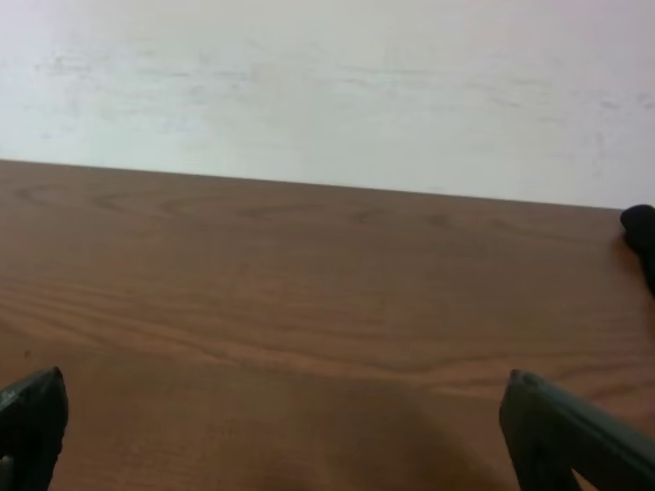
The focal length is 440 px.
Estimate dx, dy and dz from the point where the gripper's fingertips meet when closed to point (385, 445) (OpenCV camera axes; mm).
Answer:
(45, 90, 185)

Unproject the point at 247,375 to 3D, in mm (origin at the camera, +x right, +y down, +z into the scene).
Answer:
(-58, 94, 316)

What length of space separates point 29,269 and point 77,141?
28.5cm

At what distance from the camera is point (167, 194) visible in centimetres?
56.3

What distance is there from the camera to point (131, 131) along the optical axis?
0.600 m

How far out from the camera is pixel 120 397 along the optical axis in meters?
0.288

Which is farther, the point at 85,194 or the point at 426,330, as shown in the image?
the point at 85,194

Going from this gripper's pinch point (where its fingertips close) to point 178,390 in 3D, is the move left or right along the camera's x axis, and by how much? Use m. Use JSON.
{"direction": "left", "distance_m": 0.094}

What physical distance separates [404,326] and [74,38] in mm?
543

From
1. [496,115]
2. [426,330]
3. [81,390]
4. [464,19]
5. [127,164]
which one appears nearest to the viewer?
[81,390]

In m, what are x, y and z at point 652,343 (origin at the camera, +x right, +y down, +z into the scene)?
(0.264, 0.080, 0.388)

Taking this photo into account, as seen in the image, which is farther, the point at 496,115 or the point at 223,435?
the point at 496,115

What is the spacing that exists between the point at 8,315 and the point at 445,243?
16.98 inches

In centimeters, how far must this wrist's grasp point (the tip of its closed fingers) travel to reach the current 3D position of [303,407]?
21.7

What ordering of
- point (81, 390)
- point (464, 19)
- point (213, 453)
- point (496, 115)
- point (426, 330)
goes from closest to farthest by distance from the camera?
point (213, 453) → point (81, 390) → point (426, 330) → point (464, 19) → point (496, 115)

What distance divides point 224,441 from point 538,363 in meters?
0.242

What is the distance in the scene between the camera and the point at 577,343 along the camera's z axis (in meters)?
0.380

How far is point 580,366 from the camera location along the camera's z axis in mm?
356

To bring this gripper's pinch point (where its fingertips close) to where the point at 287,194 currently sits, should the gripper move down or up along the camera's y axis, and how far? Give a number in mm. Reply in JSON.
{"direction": "up", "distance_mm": 102}

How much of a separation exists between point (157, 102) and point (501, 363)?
51.2 centimetres

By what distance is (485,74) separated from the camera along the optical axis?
1.772 feet

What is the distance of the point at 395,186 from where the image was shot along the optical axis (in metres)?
0.616

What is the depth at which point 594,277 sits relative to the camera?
1.539 feet

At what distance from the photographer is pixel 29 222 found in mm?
475

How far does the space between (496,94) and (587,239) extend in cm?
19.9

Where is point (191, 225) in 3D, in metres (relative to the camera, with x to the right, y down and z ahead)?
(-0.158, -0.023, 0.500)
